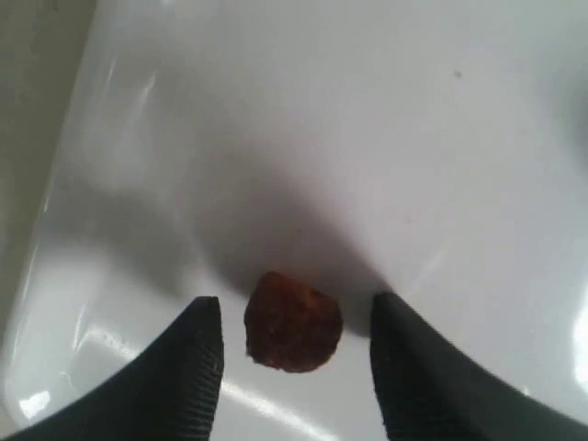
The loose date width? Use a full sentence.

The estimated width of the loose date is 2.5 centimetres.

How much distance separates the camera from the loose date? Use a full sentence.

The camera's distance to the loose date comes out to 10.7 centimetres.

